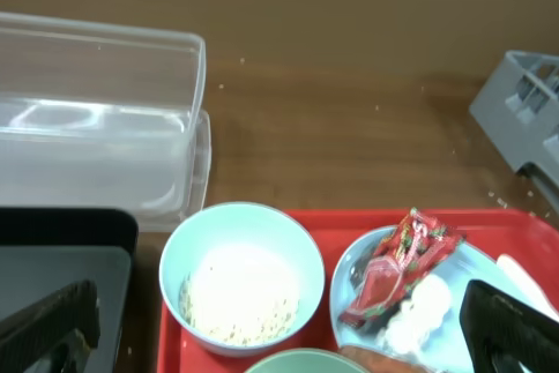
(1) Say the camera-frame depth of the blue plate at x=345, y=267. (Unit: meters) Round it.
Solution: The camera is 0.33 m from the blue plate at x=345, y=267.
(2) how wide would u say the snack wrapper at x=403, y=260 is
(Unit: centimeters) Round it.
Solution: Just about 5 cm.
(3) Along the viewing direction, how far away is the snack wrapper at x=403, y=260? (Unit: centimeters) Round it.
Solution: 32 cm, roughly.
